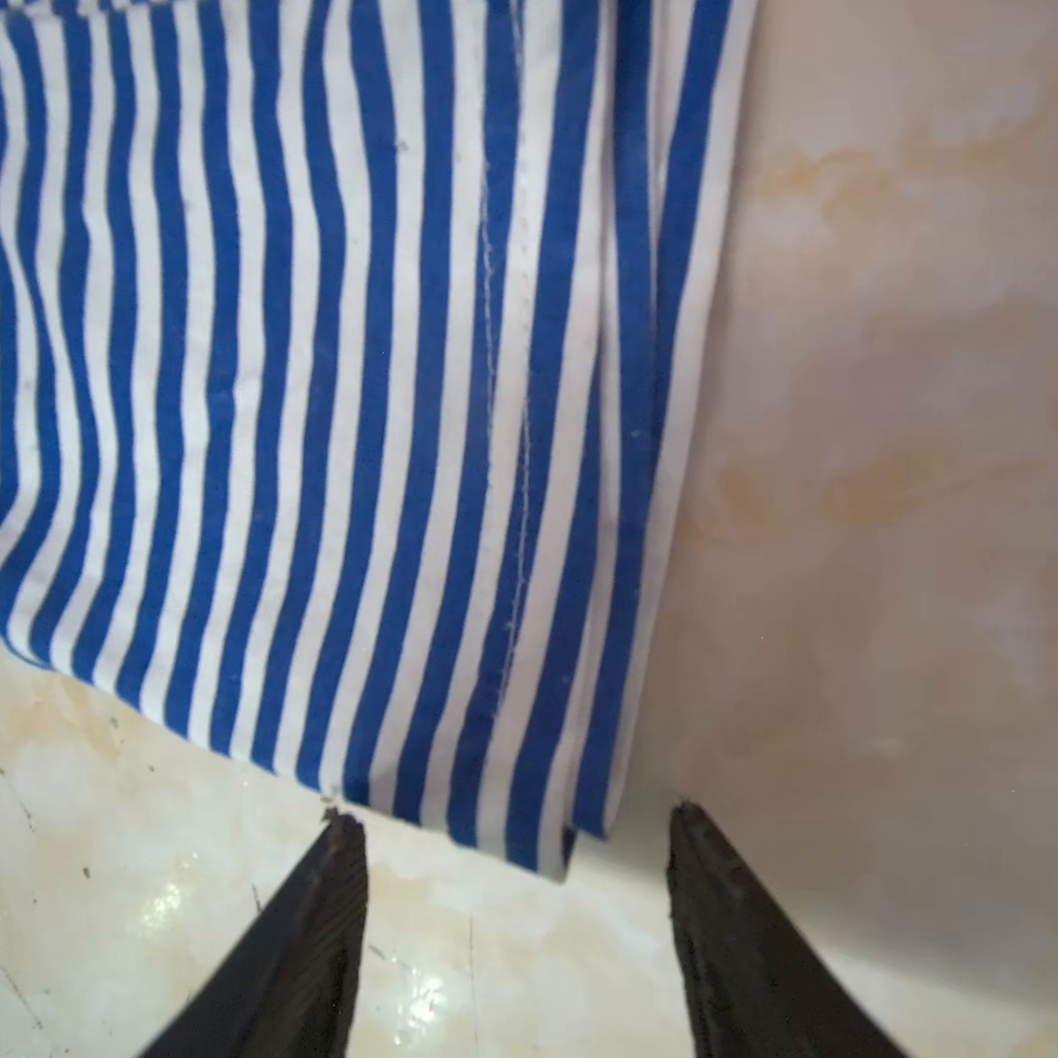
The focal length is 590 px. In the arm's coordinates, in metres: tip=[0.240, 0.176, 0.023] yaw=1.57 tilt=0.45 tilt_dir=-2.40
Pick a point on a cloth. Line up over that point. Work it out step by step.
Cloth: pixel (200, 321)
Going straight down, the gripper lands at: (513, 834)
Gap right in the image ≈ -0.056 m
Gap up in the image ≈ 0.078 m
Image right, in the arm's axes = (cos(yaw), sin(yaw)) = (cos(1.57), sin(1.57)) = (0.001, 1.000)
Image up, in the arm's axes = (-sin(yaw), cos(yaw)) = (-1.000, 0.001)
Move = gap right × image right + gap up × image up = -0.056 × (0.001, 1.000) + 0.078 × (-1.000, 0.001) = (-0.078, -0.056) m
Goal = tip + move = (0.240, 0.176) + (-0.078, -0.056) = (0.162, 0.120) m
Distance to move = √((-0.078)² + (-0.056)²) = 0.096 m
Lined up already (within 0.02 m)? 0.096 ≥ 0.02, so no
